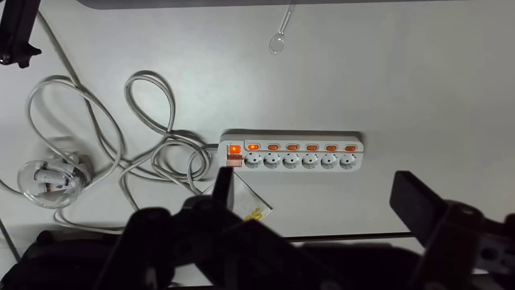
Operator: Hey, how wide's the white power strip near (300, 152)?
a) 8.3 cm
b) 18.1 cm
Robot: a)
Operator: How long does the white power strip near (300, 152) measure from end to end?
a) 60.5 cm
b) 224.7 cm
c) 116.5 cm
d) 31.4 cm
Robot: d)
